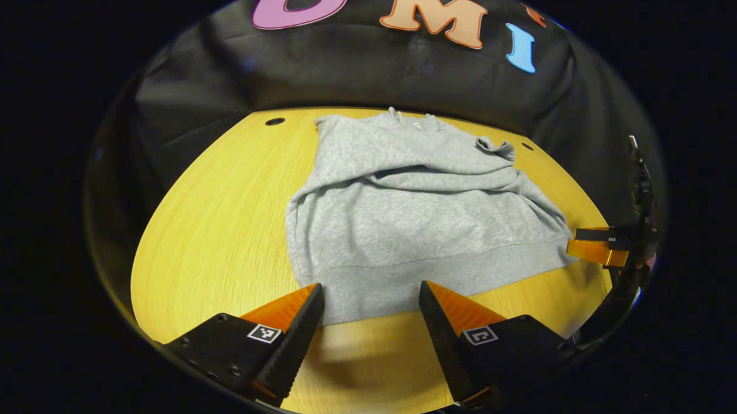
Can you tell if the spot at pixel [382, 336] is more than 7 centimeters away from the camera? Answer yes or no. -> yes
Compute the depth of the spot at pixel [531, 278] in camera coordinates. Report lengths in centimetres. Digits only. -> 17
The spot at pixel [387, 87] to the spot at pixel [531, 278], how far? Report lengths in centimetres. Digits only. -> 60
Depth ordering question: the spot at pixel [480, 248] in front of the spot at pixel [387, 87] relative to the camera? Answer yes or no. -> yes
